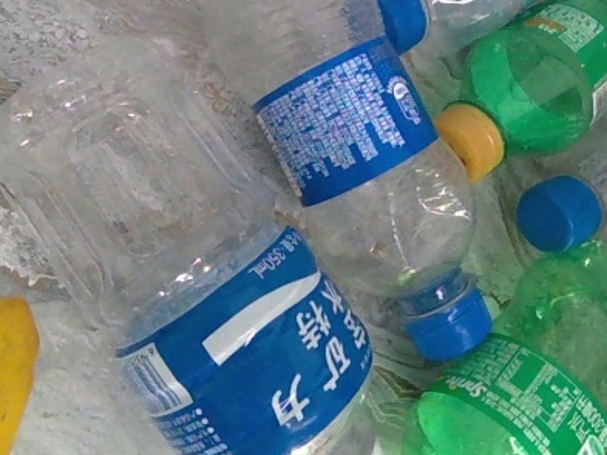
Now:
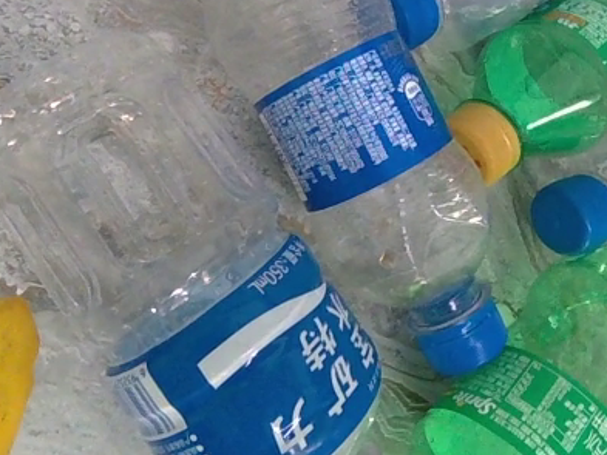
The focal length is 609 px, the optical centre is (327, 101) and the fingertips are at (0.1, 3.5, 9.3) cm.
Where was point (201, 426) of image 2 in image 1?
[206, 400]
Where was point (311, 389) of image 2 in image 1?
[307, 366]
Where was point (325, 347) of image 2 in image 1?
[319, 328]
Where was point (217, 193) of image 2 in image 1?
[219, 186]
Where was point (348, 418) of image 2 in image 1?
[341, 393]
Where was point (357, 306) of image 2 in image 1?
[350, 297]
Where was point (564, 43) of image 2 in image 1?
[545, 48]
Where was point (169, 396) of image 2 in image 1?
[176, 373]
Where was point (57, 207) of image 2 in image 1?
[72, 199]
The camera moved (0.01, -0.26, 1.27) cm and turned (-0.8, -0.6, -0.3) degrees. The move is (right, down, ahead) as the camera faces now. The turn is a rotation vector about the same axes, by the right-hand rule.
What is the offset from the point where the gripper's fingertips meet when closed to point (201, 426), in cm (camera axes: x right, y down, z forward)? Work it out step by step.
Same point in image 1: (206, 400)
Lens distortion: small
Corrected for the turn = (206, 400) rotated by (0.8, 0.6, 0.3) degrees = (212, 388)
Disparity in y = 388 - 426 = -38 px
Pixels from centre = 388 - 101 = 287 px
Depth = (focal length * move down - pixels from centre * move ahead) / disparity = (609 * (-0.26) - 287 * 1.27) / (-38) = (-158.34 - 364.49) / (-38) = -522.83 / (-38) = 13.8 cm
Right of the camera = (x - centre x) * depth / focal length = (201 - 327) * 13.8 / 609 = -2.9 cm
Down from the camera = (y - centre y) * depth / focal length = (426 - 101) * 13.8 / 609 = 7.4 cm
From the fingertips = (right, down, depth) - fingertips = (-2.9, 7.4, 13.8) - (0.1, 3.5, 9.3) = (-3.0, 3.9, 4.5) cm
Between the fingers? no
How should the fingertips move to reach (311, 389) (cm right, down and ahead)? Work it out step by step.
Same point in image 1: (307, 366)
Lens distortion: small
Corrected for the turn = (307, 366) rotated by (0.8, 0.6, 0.3) degrees = (312, 356)
Disparity in y = 356 - 389 = -33 px
Pixels from centre = 356 - 101 = 255 px
Depth = (focal length * move down - pixels from centre * move ahead) / disparity = (609 * (-0.26) - 255 * 1.27) / (-33) = (-158.34 - 323.85) / (-33) = -482.19 / (-33) = 14.6 cm
Right of the camera = (x - centre x) * depth / focal length = (311 - 327) * 14.6 / 609 = -0.4 cm
Down from the camera = (y - centre y) * depth / focal length = (389 - 101) * 14.6 / 609 = 6.9 cm
From the fingertips = (right, down, depth) - fingertips = (-0.4, 6.9, 14.6) - (0.1, 3.5, 9.3) = (-0.5, 3.4, 5.3) cm
Between the fingers? no
